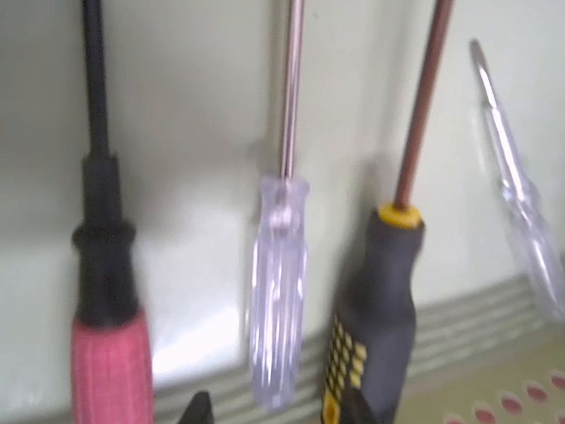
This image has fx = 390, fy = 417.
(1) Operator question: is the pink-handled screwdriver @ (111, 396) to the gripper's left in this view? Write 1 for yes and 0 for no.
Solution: 1
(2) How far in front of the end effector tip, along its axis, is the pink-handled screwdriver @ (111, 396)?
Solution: 1.1 centimeters
